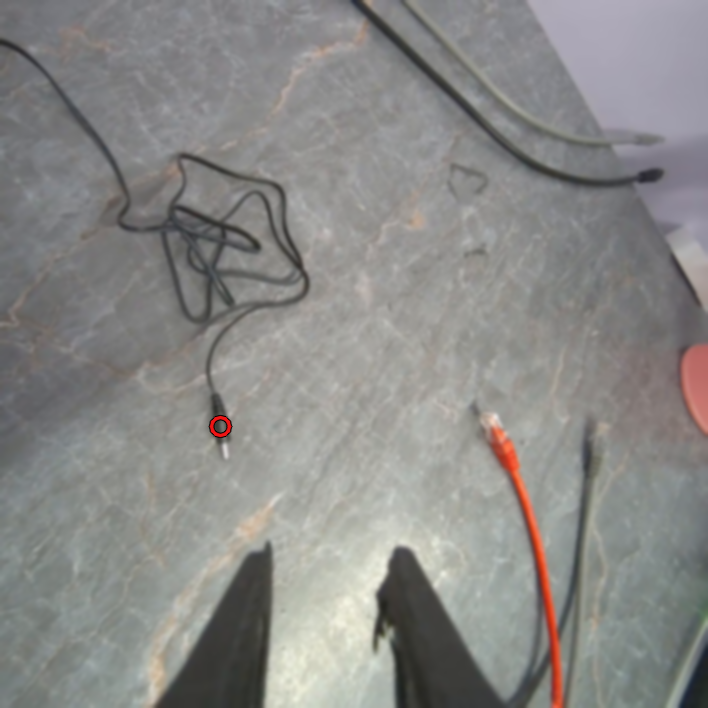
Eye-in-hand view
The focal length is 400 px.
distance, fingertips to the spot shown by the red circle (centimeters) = 14.1
